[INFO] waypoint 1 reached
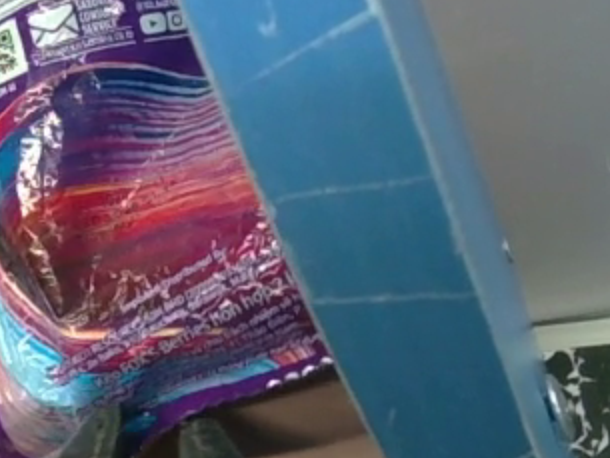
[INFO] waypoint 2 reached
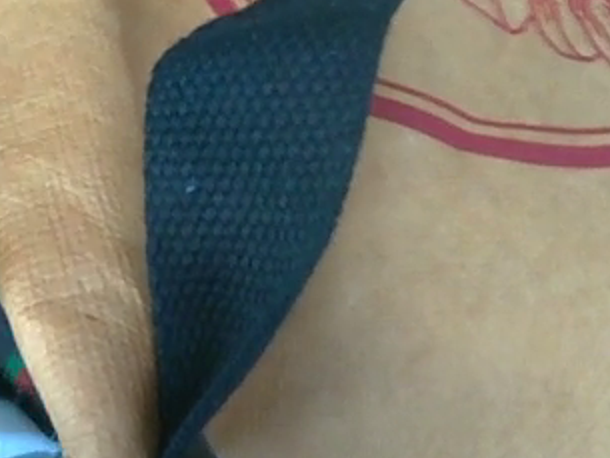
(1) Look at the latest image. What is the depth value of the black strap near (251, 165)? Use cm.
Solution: 11.7 centimetres
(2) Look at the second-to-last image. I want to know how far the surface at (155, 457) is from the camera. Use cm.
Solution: 14.8 centimetres
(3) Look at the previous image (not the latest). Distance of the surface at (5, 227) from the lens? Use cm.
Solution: 12.8 centimetres
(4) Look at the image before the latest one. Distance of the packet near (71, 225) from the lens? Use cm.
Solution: 12.5 centimetres
